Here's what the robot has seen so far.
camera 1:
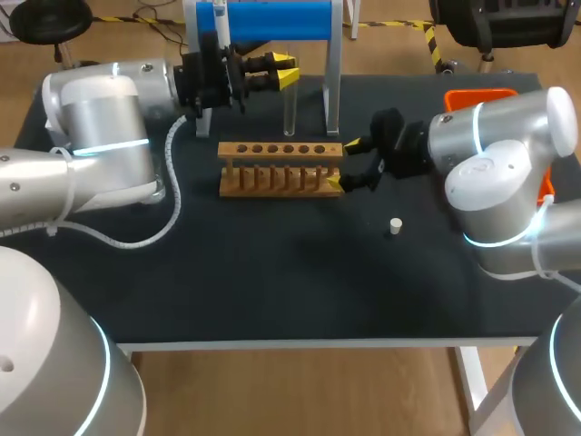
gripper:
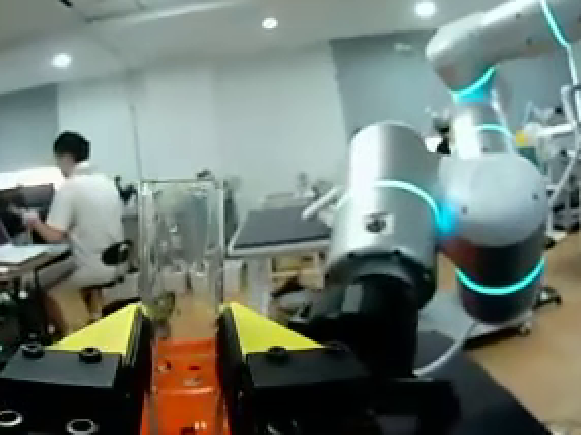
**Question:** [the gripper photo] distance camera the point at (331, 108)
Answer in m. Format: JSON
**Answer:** {"value_m": 5.32}

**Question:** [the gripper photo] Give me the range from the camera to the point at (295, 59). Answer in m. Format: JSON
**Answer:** {"value_m": 5.20}

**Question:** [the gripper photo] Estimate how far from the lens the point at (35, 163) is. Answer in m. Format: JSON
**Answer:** {"value_m": 4.89}

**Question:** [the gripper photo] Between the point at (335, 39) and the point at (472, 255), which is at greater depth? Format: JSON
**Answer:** {"value": "point at (335, 39)"}

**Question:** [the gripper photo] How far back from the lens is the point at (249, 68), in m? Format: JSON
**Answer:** {"value_m": 5.12}

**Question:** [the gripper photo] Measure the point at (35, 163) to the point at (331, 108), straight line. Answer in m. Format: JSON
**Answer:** {"value_m": 3.93}

